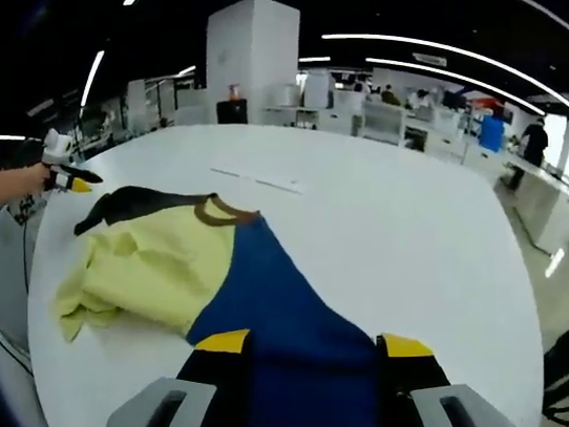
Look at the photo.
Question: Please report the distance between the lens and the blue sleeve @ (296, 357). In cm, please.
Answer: 15.0 centimetres

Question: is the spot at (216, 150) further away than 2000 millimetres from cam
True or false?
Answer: false

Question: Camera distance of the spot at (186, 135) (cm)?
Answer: 111.2 centimetres

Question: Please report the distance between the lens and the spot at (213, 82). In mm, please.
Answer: 2854 millimetres

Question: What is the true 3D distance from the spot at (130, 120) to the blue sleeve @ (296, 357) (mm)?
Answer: 6253 millimetres

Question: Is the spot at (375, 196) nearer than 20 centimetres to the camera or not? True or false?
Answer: false

